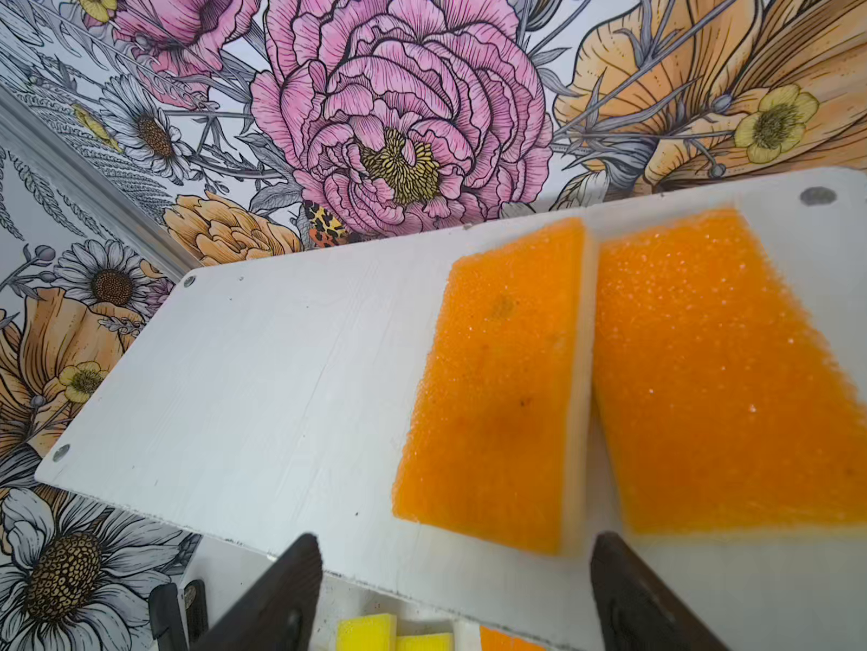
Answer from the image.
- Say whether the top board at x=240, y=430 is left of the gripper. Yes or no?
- Yes
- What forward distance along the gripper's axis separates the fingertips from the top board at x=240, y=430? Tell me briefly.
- 4.4 inches along the approach axis.
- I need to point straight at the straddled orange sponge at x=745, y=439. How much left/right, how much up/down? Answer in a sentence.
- Move 3.4 inches right and 0.7 inches up to align with the straddled orange sponge at x=745, y=439.
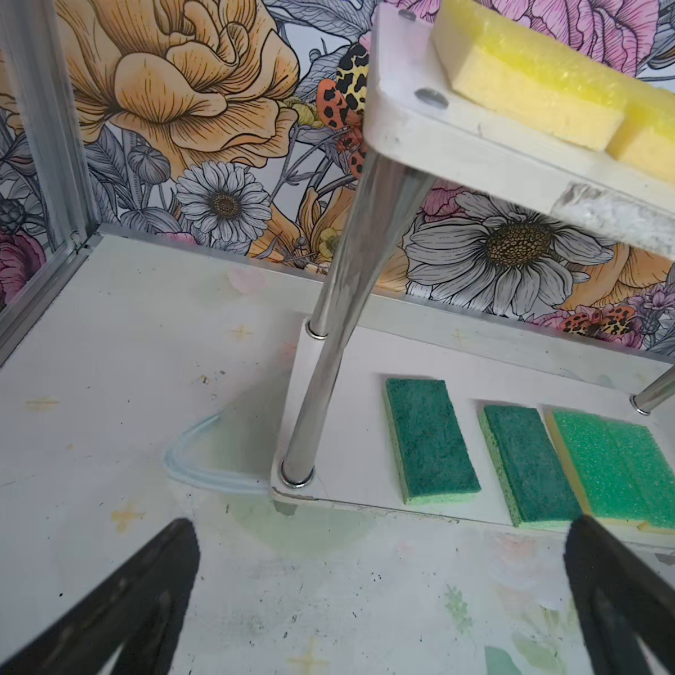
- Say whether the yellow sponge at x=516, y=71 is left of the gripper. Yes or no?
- No
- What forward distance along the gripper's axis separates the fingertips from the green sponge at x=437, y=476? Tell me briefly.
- 7.2 inches along the approach axis.
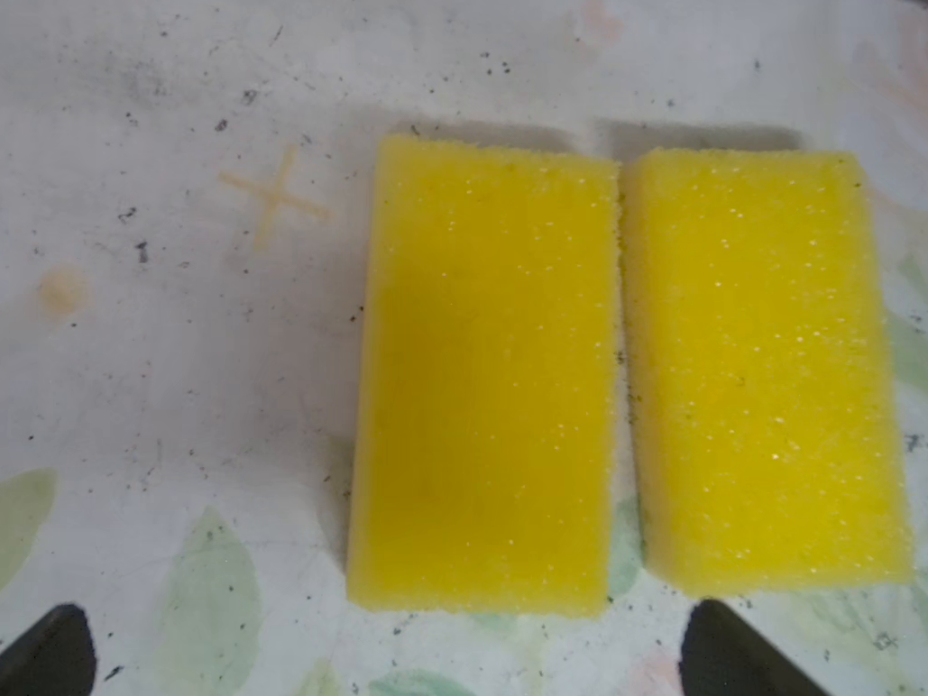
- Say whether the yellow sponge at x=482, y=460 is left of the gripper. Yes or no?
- No
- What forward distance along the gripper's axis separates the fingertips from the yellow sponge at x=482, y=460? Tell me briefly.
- 2.4 inches along the approach axis.
